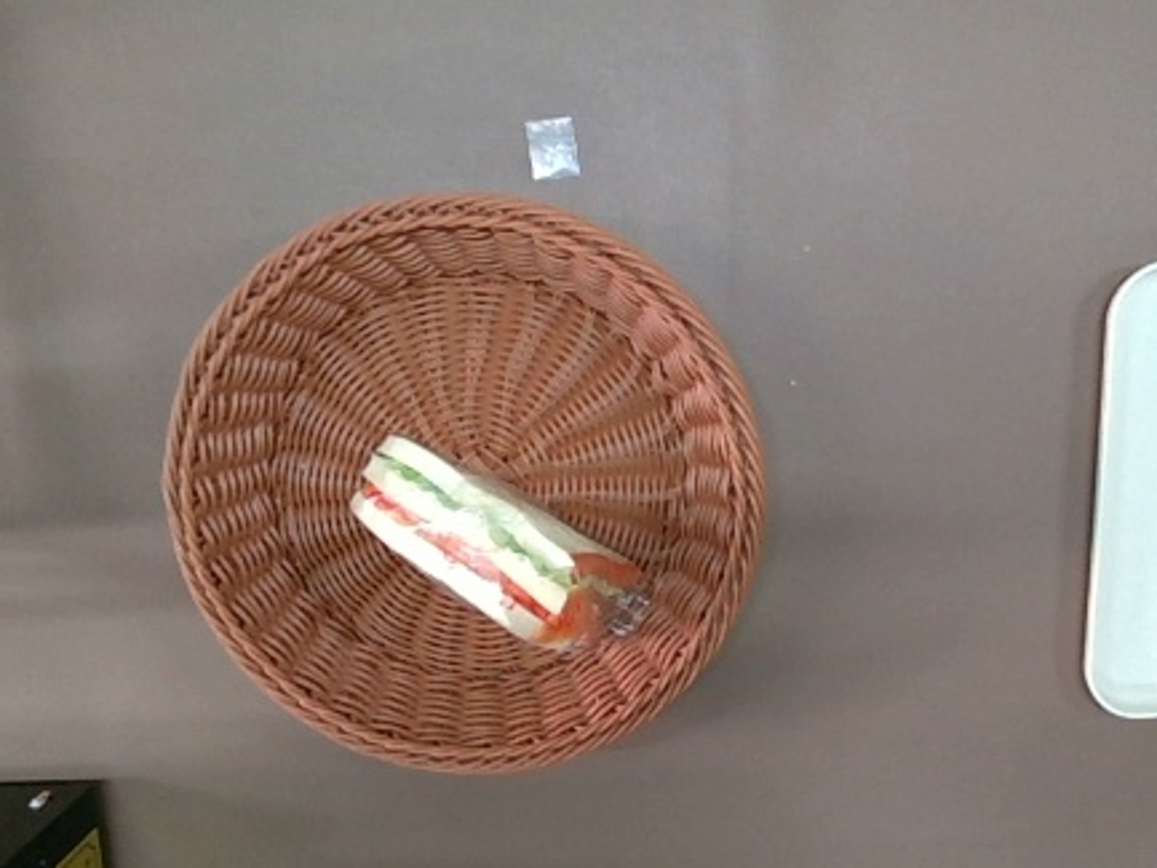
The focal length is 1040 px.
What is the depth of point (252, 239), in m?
0.539
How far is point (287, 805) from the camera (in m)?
0.600
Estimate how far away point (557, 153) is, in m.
0.540
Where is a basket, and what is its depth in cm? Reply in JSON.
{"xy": [313, 343], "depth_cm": 53.5}
